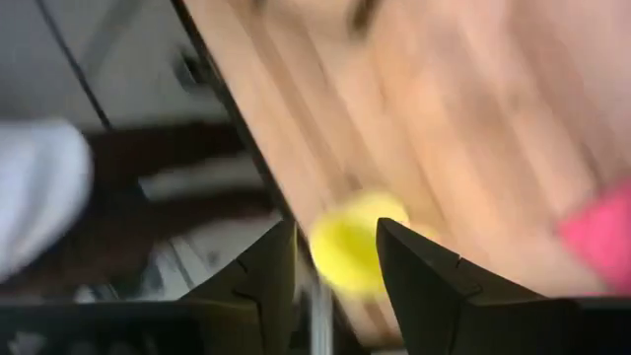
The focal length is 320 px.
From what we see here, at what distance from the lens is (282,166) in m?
0.429

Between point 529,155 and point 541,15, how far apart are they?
0.385 ft

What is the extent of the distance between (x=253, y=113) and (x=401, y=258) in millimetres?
372

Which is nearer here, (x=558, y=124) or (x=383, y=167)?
(x=558, y=124)

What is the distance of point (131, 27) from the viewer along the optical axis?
5.475ft

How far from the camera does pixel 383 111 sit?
1.132 ft

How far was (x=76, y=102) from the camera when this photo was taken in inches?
81.74

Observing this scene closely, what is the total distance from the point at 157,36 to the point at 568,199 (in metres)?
1.814

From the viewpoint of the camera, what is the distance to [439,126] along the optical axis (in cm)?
32.2

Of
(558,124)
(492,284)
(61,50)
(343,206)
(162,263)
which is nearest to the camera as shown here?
(492,284)

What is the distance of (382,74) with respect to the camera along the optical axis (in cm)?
33.5

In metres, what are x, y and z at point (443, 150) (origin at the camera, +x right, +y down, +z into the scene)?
(0.130, -0.027, 0.327)

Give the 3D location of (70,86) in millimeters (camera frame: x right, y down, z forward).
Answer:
(-1587, -585, 2063)

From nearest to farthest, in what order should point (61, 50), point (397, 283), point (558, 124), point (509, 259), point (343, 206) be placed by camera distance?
1. point (397, 283)
2. point (558, 124)
3. point (509, 259)
4. point (343, 206)
5. point (61, 50)

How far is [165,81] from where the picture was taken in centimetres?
165.7

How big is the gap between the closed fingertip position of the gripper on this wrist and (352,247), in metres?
0.297

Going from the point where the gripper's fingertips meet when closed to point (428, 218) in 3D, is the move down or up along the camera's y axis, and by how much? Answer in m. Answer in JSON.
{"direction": "down", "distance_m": 0.027}

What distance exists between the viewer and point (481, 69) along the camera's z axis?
29.1 cm

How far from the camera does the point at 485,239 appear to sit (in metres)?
0.331

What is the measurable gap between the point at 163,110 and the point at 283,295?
6.153ft

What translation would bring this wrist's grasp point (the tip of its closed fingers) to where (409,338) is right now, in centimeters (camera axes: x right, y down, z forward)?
(1.4, 2.4, -2.5)

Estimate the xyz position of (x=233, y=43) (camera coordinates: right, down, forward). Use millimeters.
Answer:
(-106, -171, 413)

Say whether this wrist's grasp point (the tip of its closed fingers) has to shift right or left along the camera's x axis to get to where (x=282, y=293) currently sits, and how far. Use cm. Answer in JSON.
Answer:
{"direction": "left", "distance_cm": 1.8}

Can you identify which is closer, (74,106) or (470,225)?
(470,225)

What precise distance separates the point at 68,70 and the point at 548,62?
100.46 inches

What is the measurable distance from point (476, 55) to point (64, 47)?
8.243 ft

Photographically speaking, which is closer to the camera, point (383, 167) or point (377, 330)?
point (383, 167)
